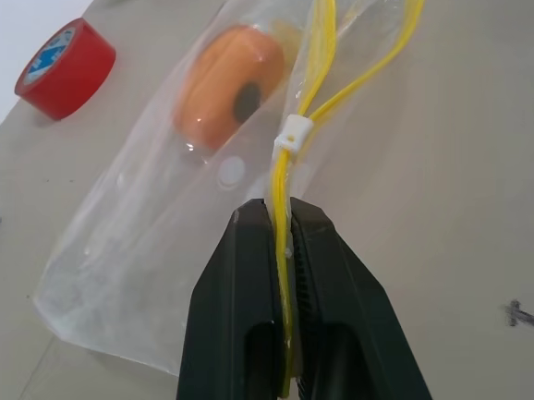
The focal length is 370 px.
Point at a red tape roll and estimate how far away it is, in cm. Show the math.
Position in the image: (66, 71)
Opposite edges: (34, 105), (100, 36)
Size in pixels = sqrt((100 - 34)^2 + (105 - 36)^2) = 95 px
Physical size ≈ 10.1 cm
Distance from the camera = focal length * physical size / size in pixels = 370 * 10.1 / 95 = 39.3 cm
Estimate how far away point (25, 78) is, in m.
0.396
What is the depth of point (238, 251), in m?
0.069
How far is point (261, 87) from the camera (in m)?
0.191
